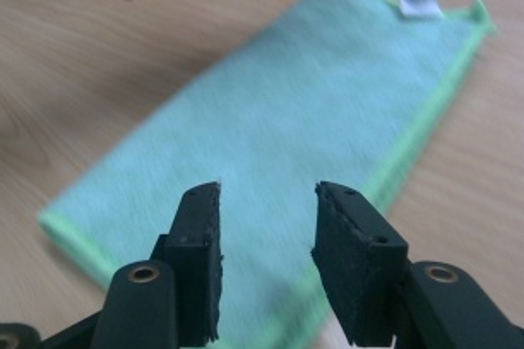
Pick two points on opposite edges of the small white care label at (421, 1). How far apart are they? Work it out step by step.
True size ~ 2.5 cm
Edges: (399, 1), (435, 1)
Size in the image = 435 - 399 = 36 px
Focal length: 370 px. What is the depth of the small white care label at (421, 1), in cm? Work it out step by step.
Depth = focal length * true size / size in the image = 370 * 2.5 / 36 = 25.7 cm
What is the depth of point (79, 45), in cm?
29.4
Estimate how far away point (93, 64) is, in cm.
27.2
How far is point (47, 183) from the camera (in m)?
0.196
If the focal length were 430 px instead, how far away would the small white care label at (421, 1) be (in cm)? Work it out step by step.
Depth = focal length * true size / size in the image = 430 * 2.5 / 36 = 29.9 cm
